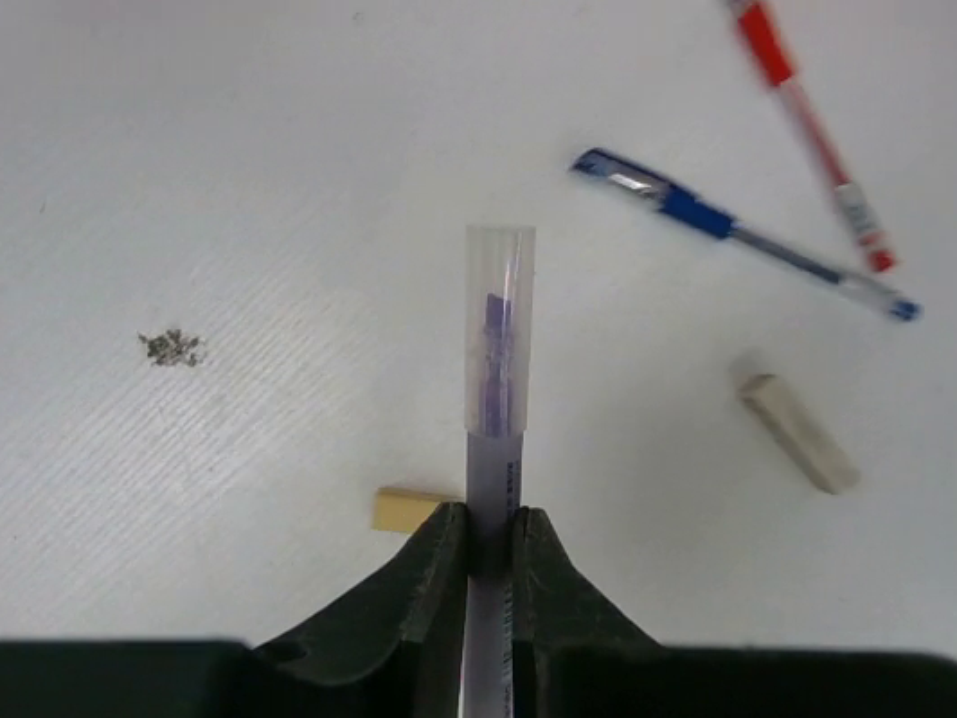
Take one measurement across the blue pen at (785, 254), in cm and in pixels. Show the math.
Actual span: about 14.8 cm
Edge pixels: (581, 155), (916, 317)
Span in the image = sqrt((916 - 581)^2 + (317 - 155)^2) = 372 px
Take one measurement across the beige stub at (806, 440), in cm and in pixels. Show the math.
Actual span: about 5.6 cm
Edge pixels: (752, 377), (847, 488)
Span in the image = sqrt((847 - 752)^2 + (488 - 377)^2) = 146 px
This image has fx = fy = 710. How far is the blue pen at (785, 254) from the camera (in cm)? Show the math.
Depth = focal length * actual span / span in the image = 710 * 14.8 / 372 = 28.2 cm
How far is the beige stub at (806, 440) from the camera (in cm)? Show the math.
Depth = focal length * actual span / span in the image = 710 * 5.6 / 146 = 27.2 cm
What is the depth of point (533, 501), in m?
0.274
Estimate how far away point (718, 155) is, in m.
0.271
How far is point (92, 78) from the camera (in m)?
0.249
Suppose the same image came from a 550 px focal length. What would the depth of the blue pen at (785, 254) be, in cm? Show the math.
Depth = focal length * actual span / span in the image = 550 * 14.8 / 372 = 21.9 cm
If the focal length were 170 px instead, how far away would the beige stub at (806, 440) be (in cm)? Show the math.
Depth = focal length * actual span / span in the image = 170 * 5.6 / 146 = 6.5 cm
